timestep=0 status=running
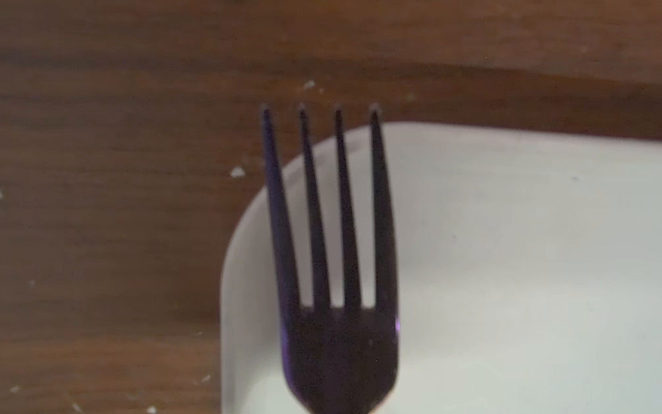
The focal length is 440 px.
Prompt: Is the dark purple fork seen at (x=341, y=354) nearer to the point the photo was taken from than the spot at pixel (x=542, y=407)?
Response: yes

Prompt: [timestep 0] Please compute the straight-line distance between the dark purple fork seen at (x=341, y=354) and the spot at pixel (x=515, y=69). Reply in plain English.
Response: Roughly 2.7 inches in a straight line.

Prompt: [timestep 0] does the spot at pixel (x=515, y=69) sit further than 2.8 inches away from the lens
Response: yes

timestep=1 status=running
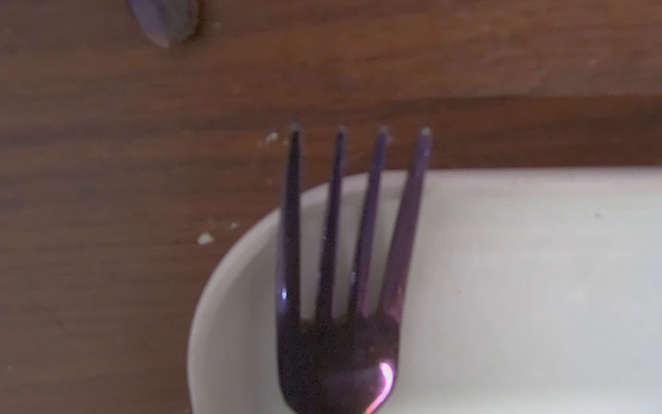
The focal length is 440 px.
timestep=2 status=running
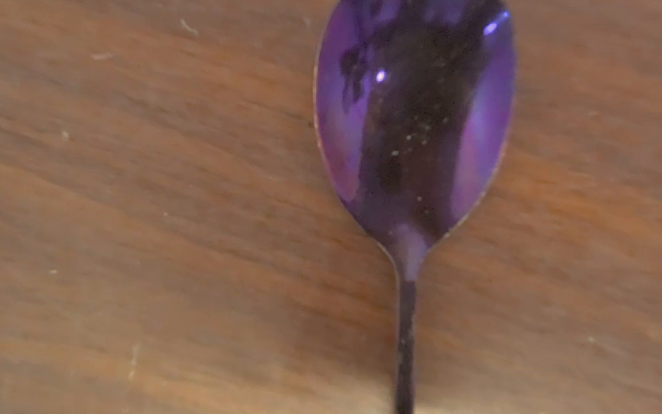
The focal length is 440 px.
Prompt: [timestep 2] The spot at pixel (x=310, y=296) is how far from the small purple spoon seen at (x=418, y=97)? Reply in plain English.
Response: About 2.0 inches.

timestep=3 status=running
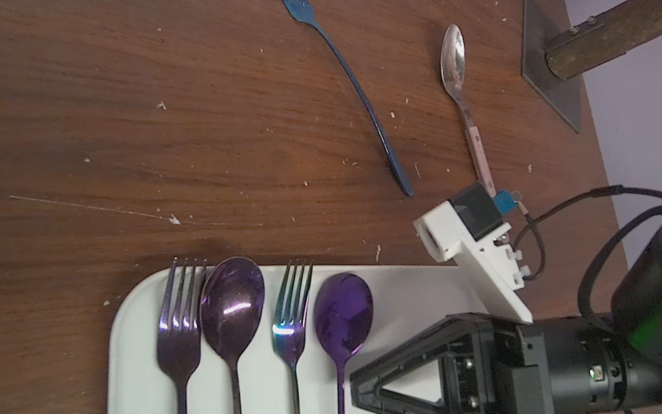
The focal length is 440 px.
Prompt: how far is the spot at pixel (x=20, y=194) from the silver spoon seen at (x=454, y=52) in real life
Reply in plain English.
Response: Somewhere around 16.8 inches.

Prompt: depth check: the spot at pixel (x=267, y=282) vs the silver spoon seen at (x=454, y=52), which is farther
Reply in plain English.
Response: The silver spoon seen at (x=454, y=52) sits farther back.

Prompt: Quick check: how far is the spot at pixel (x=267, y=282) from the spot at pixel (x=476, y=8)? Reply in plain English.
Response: 19.7 inches or so.

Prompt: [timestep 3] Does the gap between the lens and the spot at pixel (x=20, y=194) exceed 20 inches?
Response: no

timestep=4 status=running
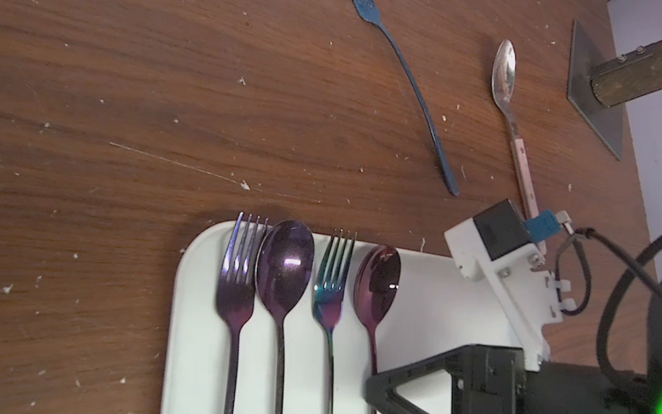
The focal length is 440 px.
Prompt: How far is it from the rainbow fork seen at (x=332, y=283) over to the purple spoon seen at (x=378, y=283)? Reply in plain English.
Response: Roughly 1.4 inches in a straight line.

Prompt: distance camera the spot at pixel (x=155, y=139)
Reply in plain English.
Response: I'd estimate 10.8 inches.

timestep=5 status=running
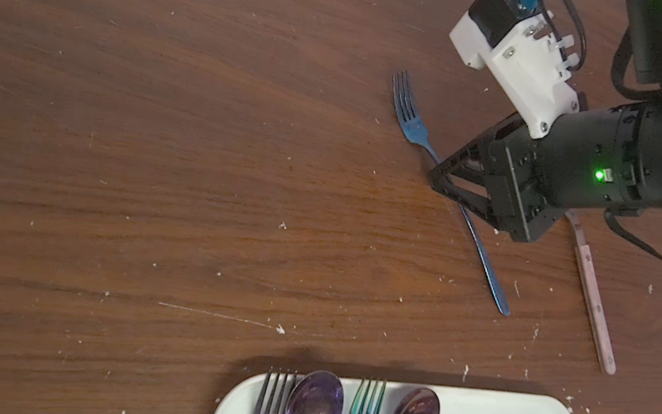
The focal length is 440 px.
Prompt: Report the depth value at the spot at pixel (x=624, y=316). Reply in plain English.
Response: Depth: 19.3 inches.

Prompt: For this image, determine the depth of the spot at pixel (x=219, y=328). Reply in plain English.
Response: Roughly 11.7 inches.

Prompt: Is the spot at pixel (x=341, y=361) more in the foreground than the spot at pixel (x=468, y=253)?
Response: yes

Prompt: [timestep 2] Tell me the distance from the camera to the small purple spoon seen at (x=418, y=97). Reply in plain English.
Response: I'd estimate 3.6 inches.

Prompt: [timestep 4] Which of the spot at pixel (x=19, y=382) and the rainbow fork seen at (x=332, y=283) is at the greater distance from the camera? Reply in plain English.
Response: The rainbow fork seen at (x=332, y=283) is the more distant one.

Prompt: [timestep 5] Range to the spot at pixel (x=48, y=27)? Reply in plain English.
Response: Roughly 11.8 inches.

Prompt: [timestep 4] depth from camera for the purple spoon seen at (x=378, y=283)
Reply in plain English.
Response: Maybe 12.7 inches.

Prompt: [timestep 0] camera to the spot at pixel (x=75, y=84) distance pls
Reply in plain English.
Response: Somewhere near 3.5 inches.

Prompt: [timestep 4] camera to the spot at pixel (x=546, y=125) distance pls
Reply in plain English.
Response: It's about 23.1 inches away.

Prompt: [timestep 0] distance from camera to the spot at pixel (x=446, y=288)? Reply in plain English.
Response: It's 4.2 inches away.

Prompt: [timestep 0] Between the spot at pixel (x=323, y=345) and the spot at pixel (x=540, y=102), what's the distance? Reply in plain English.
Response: About 2.7 inches apart.

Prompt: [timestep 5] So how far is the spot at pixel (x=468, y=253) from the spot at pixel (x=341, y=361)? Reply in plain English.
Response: Just about 6.3 inches.

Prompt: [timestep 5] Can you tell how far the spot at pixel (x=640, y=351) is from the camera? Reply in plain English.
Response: It's 19.3 inches away.

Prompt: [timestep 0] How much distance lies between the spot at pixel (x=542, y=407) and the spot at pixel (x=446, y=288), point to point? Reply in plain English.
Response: Somewhere around 2.0 inches.

